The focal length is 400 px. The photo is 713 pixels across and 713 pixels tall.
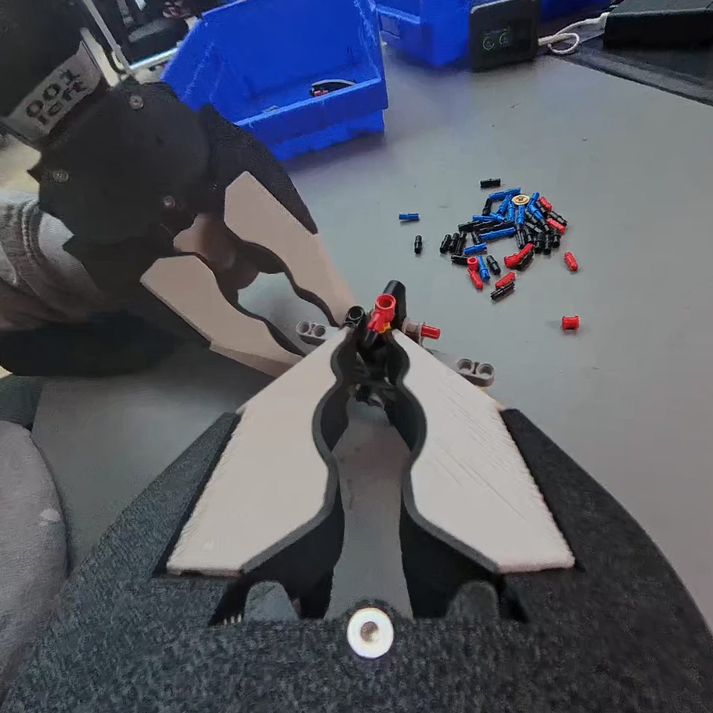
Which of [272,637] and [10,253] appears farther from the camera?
[10,253]

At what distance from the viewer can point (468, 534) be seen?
0.066 metres

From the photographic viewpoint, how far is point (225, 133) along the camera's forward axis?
7.29 inches

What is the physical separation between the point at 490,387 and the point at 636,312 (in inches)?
3.73

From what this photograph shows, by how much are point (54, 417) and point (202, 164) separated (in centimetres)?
22.1

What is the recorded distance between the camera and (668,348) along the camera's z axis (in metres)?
0.202

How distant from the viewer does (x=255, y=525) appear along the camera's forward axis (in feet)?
0.226

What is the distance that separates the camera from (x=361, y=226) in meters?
0.347

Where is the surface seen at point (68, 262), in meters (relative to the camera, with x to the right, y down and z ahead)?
(-0.177, -0.057, 0.262)

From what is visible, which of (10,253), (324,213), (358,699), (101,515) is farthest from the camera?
(324,213)

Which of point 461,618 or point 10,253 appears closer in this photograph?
point 461,618

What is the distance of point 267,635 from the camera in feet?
0.165

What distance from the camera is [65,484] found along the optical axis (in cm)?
25.0

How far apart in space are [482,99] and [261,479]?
499 mm

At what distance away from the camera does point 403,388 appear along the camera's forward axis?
4.07 inches

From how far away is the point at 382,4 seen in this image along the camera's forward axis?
633 millimetres

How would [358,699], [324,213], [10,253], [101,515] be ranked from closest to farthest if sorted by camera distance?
[358,699] → [101,515] → [10,253] → [324,213]

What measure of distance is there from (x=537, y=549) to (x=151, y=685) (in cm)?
5.6

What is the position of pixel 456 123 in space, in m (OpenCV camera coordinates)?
(0.106, -0.240, 0.423)

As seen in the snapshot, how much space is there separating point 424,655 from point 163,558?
0.043 meters

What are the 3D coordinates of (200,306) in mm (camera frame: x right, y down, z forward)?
(-67, -21, 181)

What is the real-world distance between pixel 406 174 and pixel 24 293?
315mm

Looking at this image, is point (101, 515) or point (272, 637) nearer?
point (272, 637)
